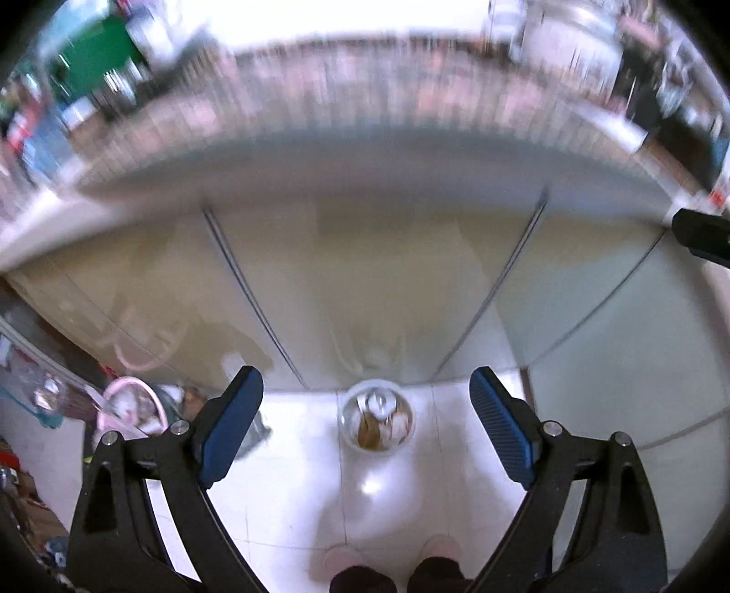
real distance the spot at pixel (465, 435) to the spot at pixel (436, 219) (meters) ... 0.733
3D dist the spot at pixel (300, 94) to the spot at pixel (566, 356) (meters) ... 0.775
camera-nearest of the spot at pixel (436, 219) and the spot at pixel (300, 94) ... spot at pixel (300, 94)
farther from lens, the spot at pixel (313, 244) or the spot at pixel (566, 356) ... spot at pixel (566, 356)
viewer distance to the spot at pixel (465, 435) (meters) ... 0.735
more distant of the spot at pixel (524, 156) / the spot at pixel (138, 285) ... spot at pixel (138, 285)
